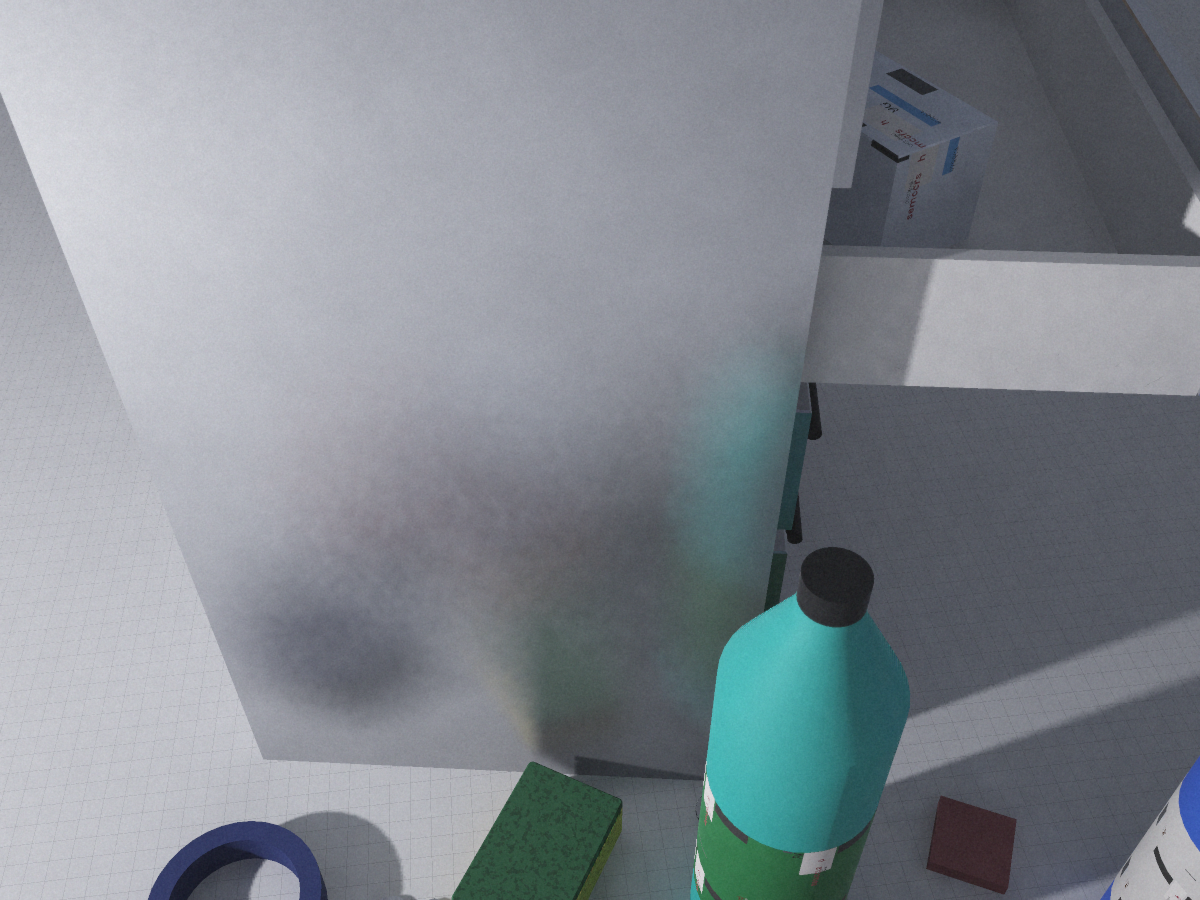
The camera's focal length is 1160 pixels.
nearer item, the bottle @ (x=799, y=741) vs the point at (x=723, y=832) = bottle @ (x=799, y=741)
estimated depth of the point at (x=312, y=425) (millimetres) = 544
Euclidean distance the bottle @ (x=799, y=741) to the tile @ (x=972, y=845) (millimetres) = 282
the tile @ (x=972, y=845) depth estimate (millimetres) = 710
the point at (x=635, y=751) depth (from camera) (millimetres) = 732
the point at (x=682, y=849) distance from viewpoint (millimetres) = 719
3D distance between the point at (x=24, y=685) and the point at (x=451, y=609) (millimetres) = 368
lens-to-point at (x=649, y=551) distance (millimetres) = 595
